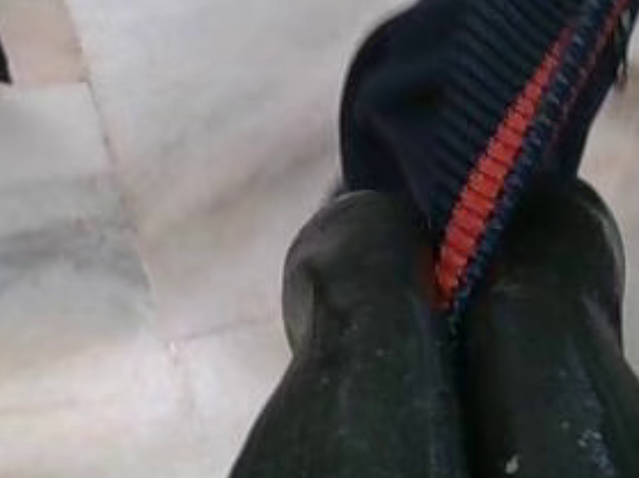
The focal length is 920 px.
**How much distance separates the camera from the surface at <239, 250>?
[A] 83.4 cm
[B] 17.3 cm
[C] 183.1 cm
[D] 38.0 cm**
[A]

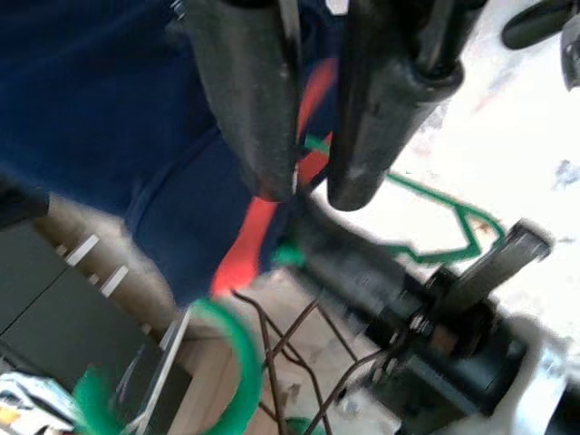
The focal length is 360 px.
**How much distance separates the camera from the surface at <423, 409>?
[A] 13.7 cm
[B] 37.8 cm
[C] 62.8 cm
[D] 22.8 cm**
[A]

